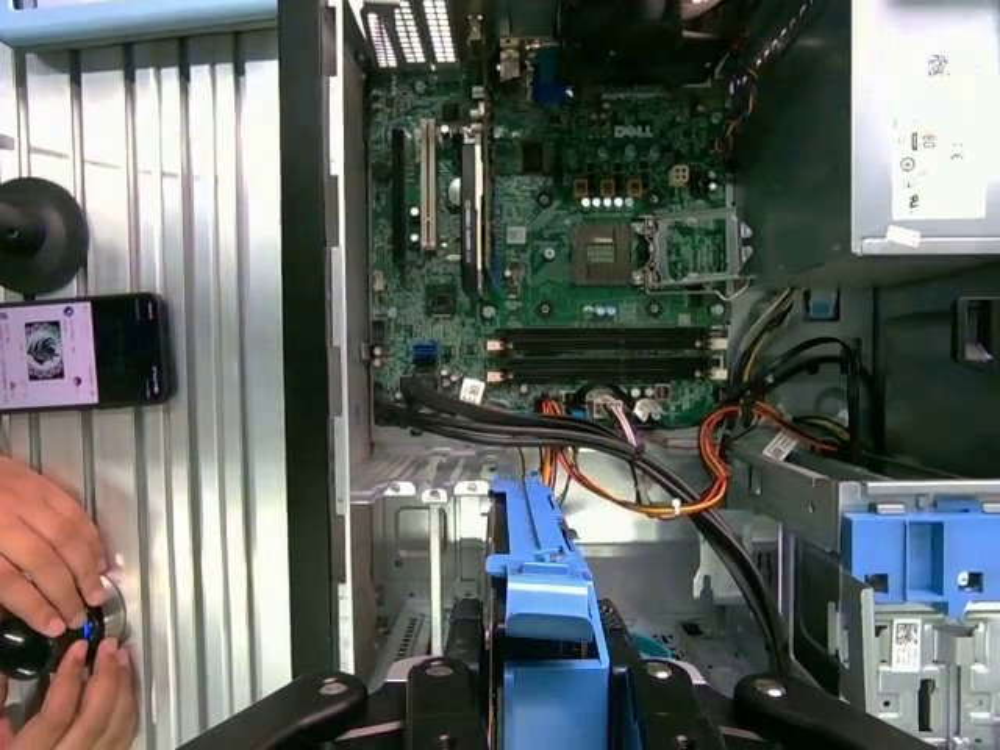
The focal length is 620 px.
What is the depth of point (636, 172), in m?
0.42
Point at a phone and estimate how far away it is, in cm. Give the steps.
Position in the image: (88, 352)
Opposite edges: (81, 298), (89, 407)
Size in pixels = sqrt((89 - 81)^2 + (407 - 298)^2) = 109 px
True size ≈ 7.8 cm
Depth = focal length * true size / size in pixels = 620 * 7.8 / 109 = 44.4 cm
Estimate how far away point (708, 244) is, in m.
0.42
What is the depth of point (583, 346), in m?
0.42
